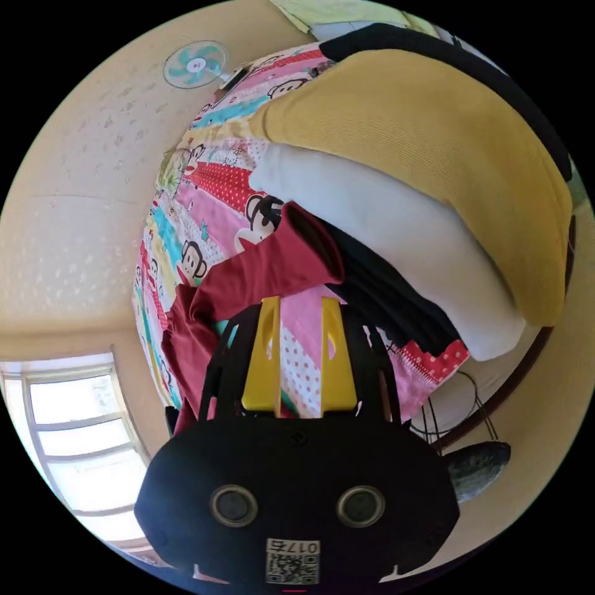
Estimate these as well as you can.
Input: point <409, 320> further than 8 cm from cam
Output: Yes
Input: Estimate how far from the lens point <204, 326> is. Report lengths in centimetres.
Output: About 37 cm.
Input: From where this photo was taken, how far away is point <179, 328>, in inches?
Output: Close to 18 in.
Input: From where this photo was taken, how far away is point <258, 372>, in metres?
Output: The depth is 0.07 m.
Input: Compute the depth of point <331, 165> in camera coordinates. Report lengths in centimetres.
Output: The camera is 11 cm from point <331, 165>.
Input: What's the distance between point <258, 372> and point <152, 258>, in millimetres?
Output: I get 1060 mm.
